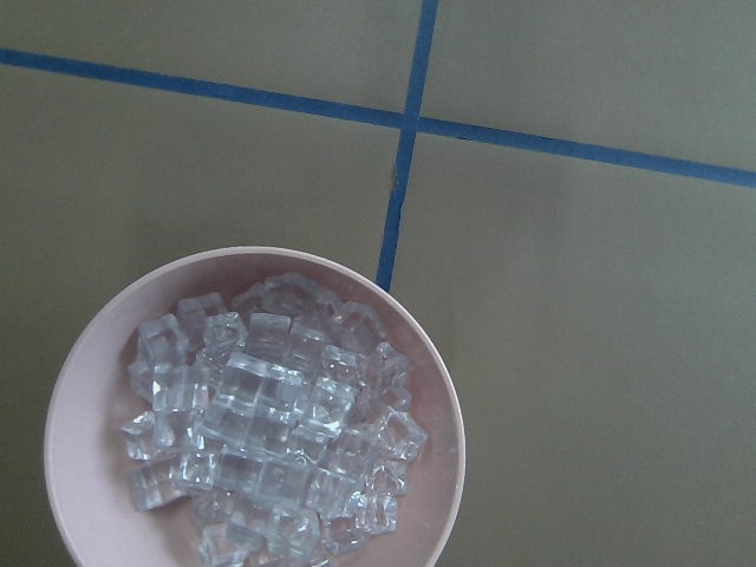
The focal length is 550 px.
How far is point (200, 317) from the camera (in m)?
0.306
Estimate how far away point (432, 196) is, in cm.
35.6
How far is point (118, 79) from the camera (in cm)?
35.3
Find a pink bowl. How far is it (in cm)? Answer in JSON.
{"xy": [92, 402], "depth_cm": 28.6}
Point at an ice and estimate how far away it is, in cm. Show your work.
Location: (137, 431)
Edges: (137, 416), (140, 460)
Size in pixels = √((140 − 137)² + (460 − 416)²) = 44 px
Real size ≈ 2.4 cm
Distance from the camera = focal length × real size / size in pixels = 550 × 2.4 / 44 = 30.0 cm
